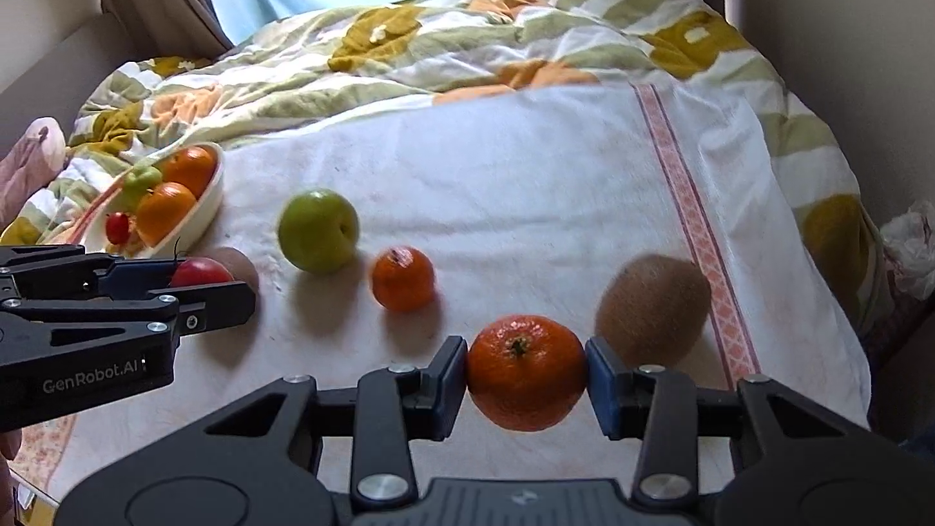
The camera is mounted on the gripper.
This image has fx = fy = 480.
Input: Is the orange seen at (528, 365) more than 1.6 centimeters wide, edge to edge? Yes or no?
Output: yes
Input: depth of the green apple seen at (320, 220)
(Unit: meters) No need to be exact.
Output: About 0.28 meters.
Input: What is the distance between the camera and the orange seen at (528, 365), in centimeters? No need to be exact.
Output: 11 centimeters from the camera.
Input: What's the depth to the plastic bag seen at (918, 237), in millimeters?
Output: Approximately 536 millimeters.
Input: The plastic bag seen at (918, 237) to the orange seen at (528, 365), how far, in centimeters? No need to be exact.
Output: Approximately 73 centimeters.
